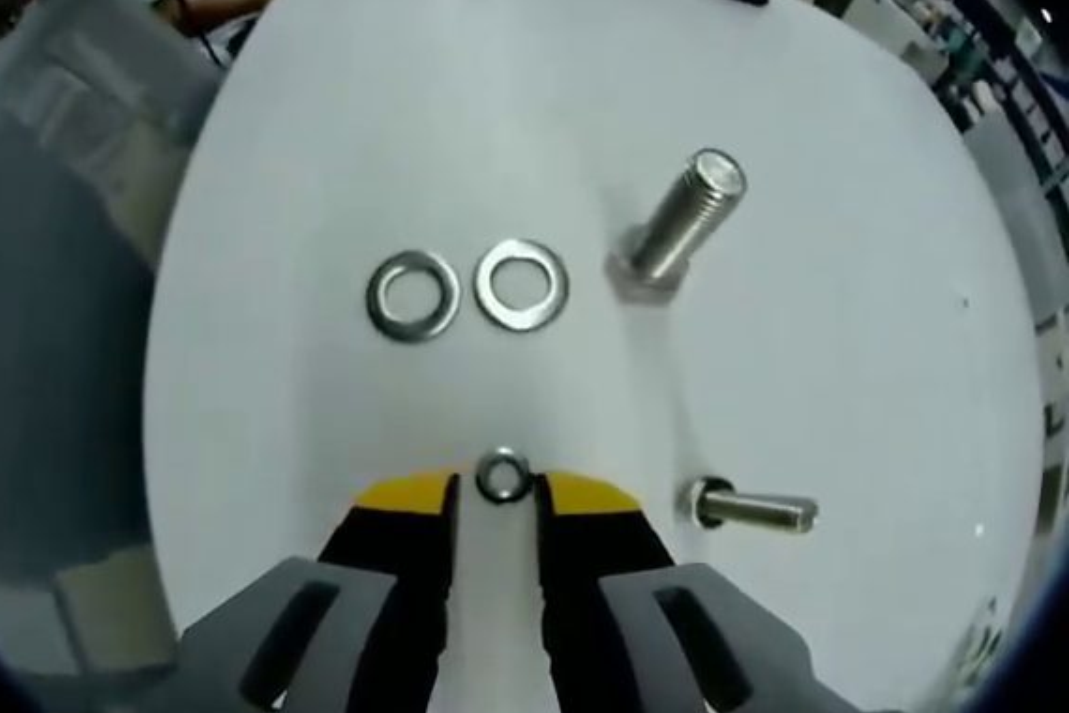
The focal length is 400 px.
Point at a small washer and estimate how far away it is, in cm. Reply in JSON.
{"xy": [407, 263], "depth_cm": 14.9}
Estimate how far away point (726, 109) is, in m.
0.19
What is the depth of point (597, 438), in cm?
12.6
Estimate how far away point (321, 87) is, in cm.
19.1
